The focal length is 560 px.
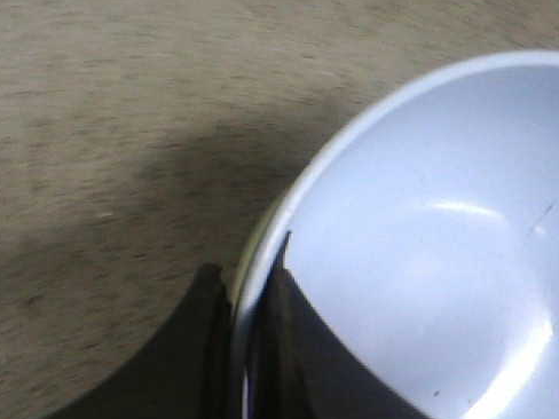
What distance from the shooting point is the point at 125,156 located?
26.3 centimetres

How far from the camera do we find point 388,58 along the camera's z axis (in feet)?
1.086

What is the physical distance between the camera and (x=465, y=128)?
0.507ft

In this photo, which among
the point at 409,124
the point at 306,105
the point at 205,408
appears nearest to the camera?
the point at 205,408

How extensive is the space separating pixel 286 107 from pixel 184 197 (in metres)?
0.076

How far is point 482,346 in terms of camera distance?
17.9 cm

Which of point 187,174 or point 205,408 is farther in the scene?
point 187,174

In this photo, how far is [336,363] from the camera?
0.084m

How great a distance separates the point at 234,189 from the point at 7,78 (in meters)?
0.118

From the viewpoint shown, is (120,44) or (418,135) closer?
(418,135)

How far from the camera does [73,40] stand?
0.877 ft

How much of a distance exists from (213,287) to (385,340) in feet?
0.257

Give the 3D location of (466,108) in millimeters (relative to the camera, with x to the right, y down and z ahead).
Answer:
(48, -26, 147)

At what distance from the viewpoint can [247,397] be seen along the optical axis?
0.362 feet

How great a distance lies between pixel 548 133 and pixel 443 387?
0.263 feet

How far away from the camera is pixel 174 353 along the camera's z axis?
0.274ft

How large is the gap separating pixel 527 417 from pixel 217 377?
121mm

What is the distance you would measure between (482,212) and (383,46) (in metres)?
0.184

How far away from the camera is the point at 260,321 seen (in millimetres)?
111

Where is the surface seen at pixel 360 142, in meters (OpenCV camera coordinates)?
(0.020, -0.017, 0.143)

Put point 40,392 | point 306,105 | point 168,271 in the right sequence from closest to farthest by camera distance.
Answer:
point 40,392 → point 168,271 → point 306,105

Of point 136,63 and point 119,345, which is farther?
point 136,63

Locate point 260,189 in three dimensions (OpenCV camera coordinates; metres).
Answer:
(-0.010, -0.010, 0.284)
